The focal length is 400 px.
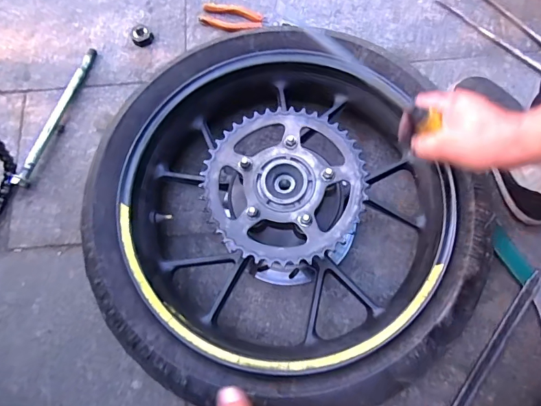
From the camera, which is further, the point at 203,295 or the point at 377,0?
the point at 377,0

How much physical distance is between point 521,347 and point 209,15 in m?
0.796

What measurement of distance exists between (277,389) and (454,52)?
0.667 m

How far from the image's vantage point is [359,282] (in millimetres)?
617

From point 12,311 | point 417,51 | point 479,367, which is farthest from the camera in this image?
point 417,51

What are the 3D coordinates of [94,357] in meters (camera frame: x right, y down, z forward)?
(-0.269, 0.238, 0.618)

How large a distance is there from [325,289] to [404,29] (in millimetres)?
519

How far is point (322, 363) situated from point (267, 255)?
0.481 ft

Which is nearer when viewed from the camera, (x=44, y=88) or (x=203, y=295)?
(x=203, y=295)

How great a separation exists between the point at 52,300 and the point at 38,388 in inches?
5.14

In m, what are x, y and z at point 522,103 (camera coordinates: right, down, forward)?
(0.447, -0.175, 0.692)

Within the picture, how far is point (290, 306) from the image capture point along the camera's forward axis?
616 millimetres

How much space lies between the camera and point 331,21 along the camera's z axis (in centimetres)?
78.1

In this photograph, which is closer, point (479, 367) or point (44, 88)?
point (479, 367)

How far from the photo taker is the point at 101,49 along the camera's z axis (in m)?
0.801

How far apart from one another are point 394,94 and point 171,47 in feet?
1.448

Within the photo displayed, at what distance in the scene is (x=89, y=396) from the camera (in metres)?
0.605

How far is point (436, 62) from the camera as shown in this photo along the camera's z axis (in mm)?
743

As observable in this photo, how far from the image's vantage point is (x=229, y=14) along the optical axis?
0.795m

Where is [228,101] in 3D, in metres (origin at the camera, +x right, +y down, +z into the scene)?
(-0.067, -0.165, 0.666)

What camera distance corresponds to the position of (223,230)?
18.97 inches

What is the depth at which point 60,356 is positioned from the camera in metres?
0.620

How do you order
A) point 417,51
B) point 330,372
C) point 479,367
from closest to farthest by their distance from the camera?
point 330,372 < point 479,367 < point 417,51
